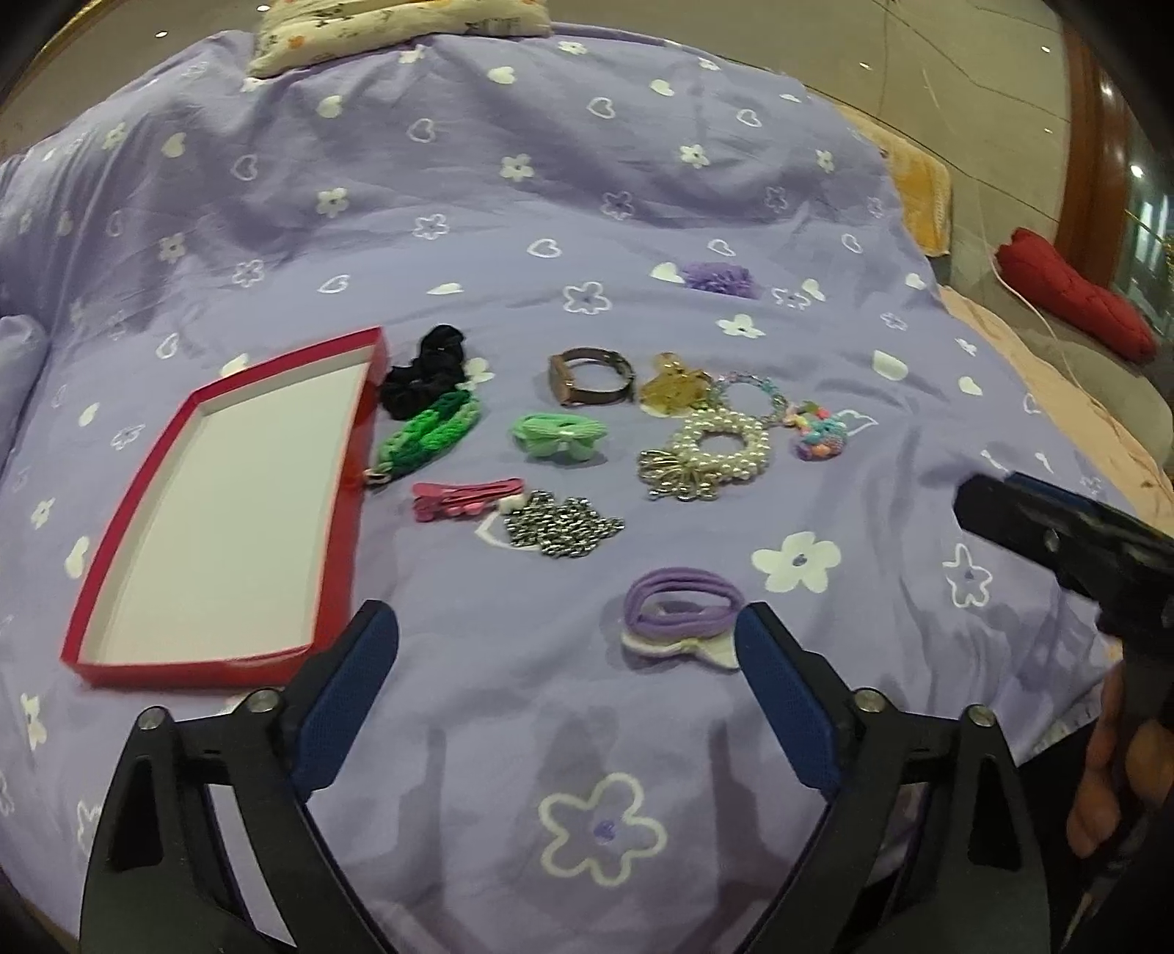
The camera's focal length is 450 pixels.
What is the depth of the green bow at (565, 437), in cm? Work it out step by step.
Real size ≈ 5.1 cm
Edge pixels: (511, 430), (598, 442)
Size in pixels = √((598 − 511)² + (442 − 430)²) = 88 px
Distance from the camera = focal length × real size ÷ size in pixels = 450 × 5.1 ÷ 88 = 26.1 cm
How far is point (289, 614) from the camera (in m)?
0.18
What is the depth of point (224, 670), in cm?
13.5
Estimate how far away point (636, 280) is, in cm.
45.9
